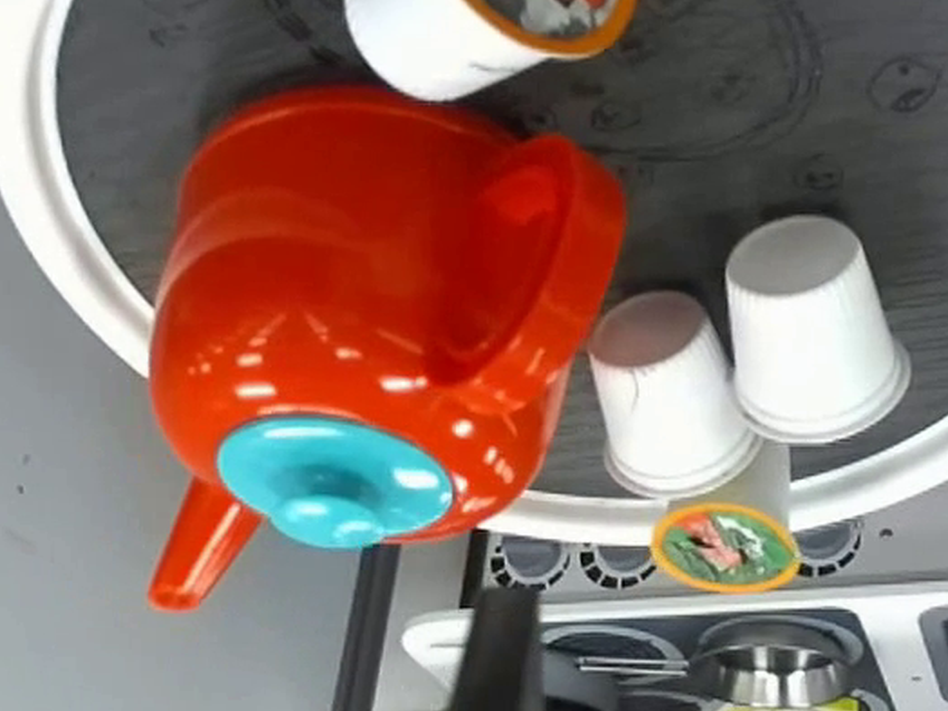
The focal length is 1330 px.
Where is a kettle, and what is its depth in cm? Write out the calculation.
Position in the image: (355, 306)
Endpoints: (154, 323), (557, 411)
Span in pixels = √((557 - 154)² + (411 - 323)²) = 412 px
True span ≈ 9.6 cm
Depth = focal length · true span / span in pixels = 1330 · 9.6 / 412 = 31.0 cm
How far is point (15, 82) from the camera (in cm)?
31.7
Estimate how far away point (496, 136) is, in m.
0.316
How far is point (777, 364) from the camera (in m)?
0.348
